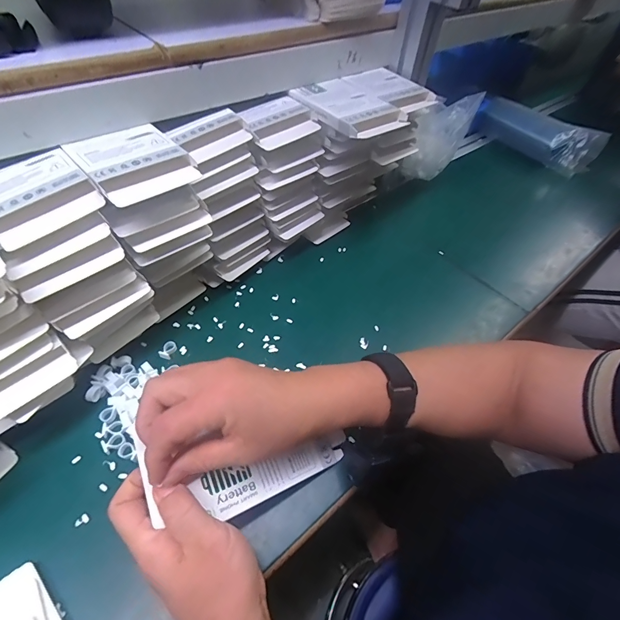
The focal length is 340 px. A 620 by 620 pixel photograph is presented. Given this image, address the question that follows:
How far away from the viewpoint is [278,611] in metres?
0.766

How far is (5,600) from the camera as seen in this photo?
23.6 centimetres

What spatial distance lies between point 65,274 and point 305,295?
9.86 inches

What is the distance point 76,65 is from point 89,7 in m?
0.066

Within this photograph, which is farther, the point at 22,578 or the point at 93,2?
the point at 93,2

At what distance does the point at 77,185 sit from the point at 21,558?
0.284 meters

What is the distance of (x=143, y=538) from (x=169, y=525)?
0.057ft

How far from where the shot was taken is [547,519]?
0.746ft

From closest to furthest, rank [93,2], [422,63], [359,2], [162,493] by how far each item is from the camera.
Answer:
[162,493]
[93,2]
[359,2]
[422,63]

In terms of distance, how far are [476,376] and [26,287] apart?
1.218 ft

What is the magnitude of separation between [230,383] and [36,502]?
0.211m

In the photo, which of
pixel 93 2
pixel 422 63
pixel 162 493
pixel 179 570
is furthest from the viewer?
pixel 422 63

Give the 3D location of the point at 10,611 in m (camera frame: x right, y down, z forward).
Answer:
(-0.202, 0.203, 0.231)

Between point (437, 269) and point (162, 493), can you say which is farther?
point (437, 269)

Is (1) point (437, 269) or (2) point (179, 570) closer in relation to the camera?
(2) point (179, 570)

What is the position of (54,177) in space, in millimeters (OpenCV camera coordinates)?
(-195, -101, 264)

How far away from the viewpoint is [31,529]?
0.271 metres

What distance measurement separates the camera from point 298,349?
1.272ft

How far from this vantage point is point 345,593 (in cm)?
76.3

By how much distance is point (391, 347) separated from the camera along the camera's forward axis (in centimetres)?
40.4

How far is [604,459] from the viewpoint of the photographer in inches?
9.48

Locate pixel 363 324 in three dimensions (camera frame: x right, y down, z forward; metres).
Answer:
(0.065, 0.018, 0.417)

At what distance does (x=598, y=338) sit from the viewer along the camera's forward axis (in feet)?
2.677
